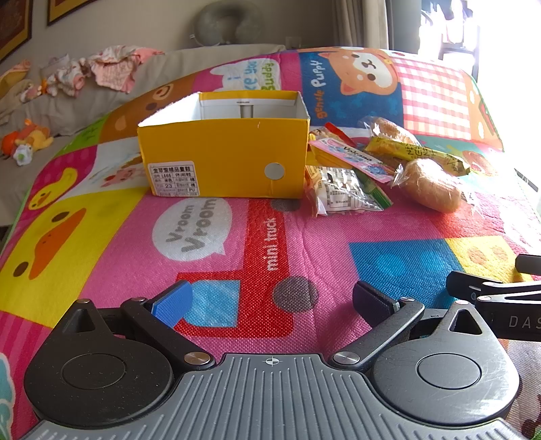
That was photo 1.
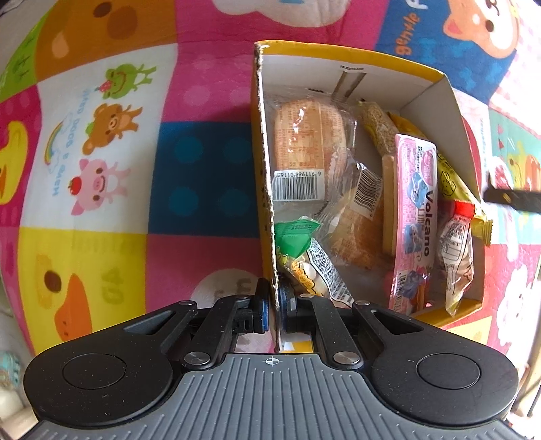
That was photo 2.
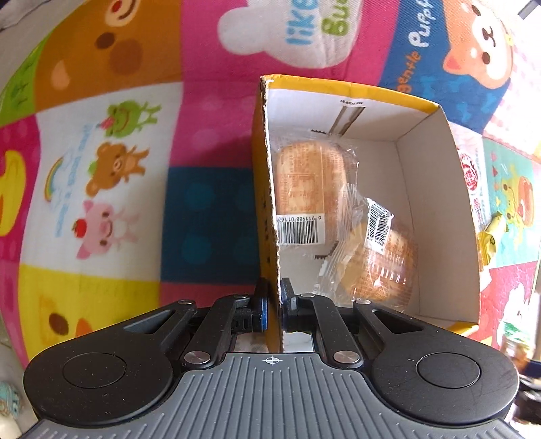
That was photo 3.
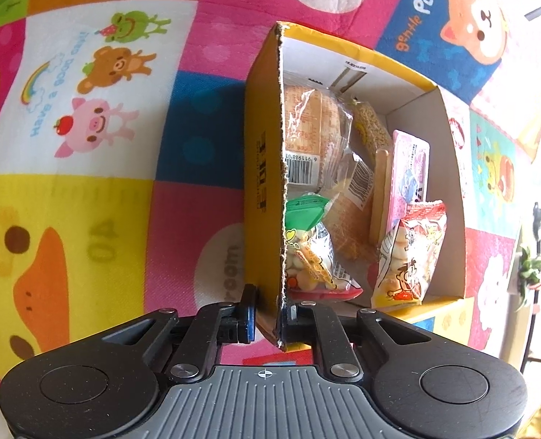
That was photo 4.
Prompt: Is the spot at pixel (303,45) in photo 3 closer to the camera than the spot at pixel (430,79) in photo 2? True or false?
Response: False.

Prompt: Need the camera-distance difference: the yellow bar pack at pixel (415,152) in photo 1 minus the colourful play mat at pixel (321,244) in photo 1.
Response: ~64 mm.

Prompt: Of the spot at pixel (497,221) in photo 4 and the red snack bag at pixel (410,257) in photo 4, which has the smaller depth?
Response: The red snack bag at pixel (410,257) in photo 4.

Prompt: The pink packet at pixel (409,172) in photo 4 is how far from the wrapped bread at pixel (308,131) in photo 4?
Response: ~72 mm.

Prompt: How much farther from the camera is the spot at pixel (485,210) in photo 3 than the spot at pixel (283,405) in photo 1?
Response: 206 mm.

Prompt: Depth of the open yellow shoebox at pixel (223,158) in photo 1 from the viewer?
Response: ~217 mm.

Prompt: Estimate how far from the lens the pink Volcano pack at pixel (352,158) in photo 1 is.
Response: ~272 mm.

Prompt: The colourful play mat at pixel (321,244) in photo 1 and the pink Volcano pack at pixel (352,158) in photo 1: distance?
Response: ~130 mm.

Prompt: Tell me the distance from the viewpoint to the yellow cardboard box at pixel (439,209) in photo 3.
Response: ~175 mm.

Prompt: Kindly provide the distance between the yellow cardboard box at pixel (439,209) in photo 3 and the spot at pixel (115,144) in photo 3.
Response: ~299 mm.

